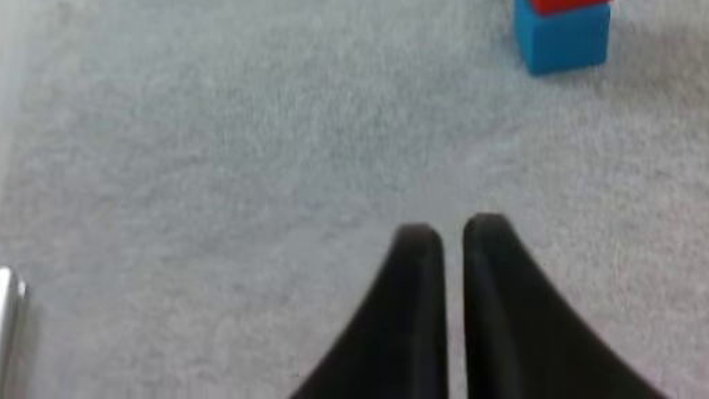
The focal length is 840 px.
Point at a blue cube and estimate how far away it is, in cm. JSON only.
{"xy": [565, 41], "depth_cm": 39.9}
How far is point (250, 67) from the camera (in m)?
0.447
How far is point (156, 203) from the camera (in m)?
0.388
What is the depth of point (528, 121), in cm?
39.2
